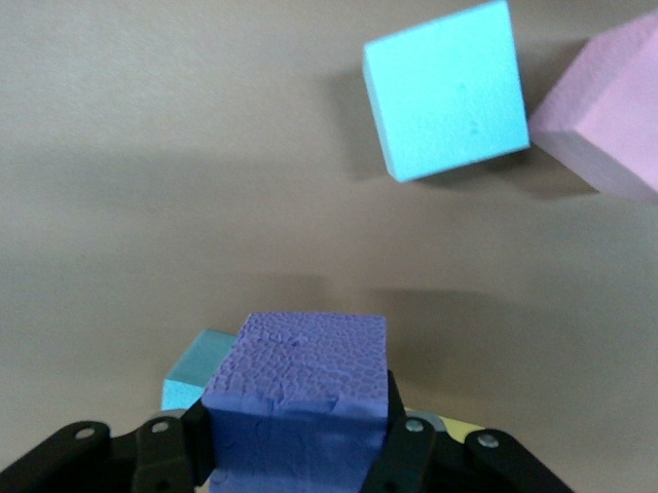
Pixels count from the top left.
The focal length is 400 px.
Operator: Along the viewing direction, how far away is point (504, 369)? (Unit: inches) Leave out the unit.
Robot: 10.5
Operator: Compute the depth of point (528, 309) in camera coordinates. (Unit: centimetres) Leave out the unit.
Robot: 25.5
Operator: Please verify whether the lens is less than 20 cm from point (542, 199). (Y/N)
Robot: N
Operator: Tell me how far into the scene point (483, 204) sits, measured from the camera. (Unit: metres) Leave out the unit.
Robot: 0.239
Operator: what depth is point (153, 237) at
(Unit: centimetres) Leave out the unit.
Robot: 25.5
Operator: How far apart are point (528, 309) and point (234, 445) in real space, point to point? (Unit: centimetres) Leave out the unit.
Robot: 20.7
